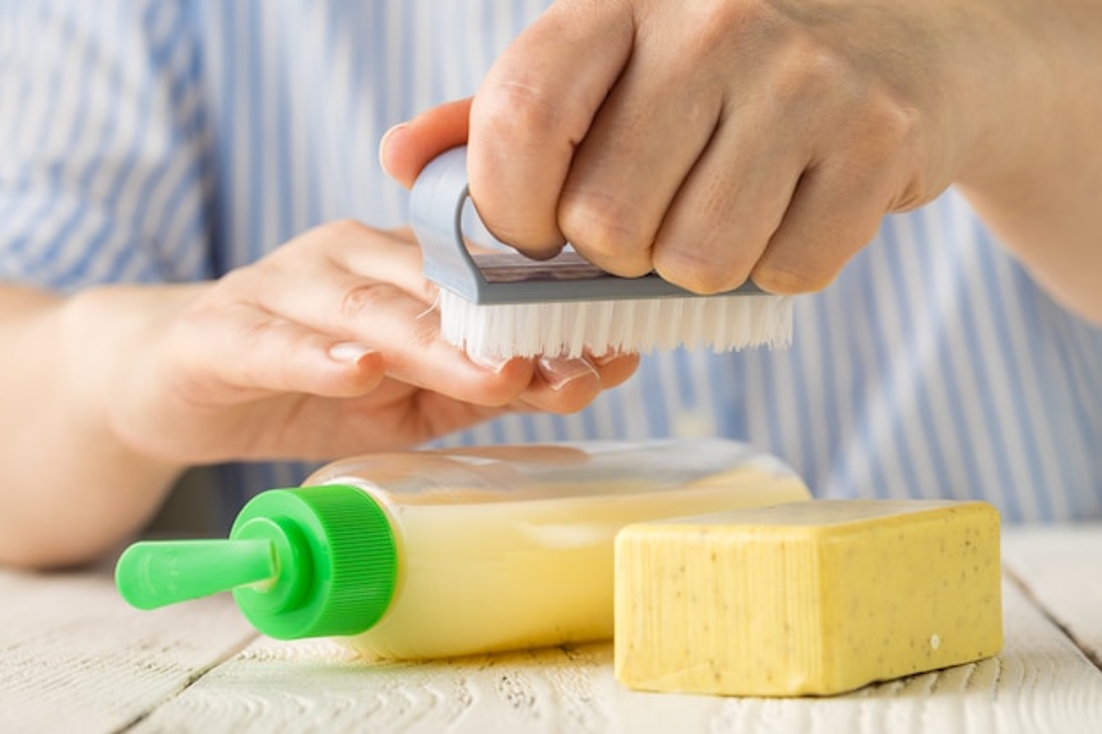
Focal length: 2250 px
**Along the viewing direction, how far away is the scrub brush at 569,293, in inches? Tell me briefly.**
From where the picture was taken, the scrub brush at 569,293 is about 19.9 inches away.

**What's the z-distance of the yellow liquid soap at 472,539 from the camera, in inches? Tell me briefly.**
In this image, the depth of the yellow liquid soap at 472,539 is roughly 20.6 inches.

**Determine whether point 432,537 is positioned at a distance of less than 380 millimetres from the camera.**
No

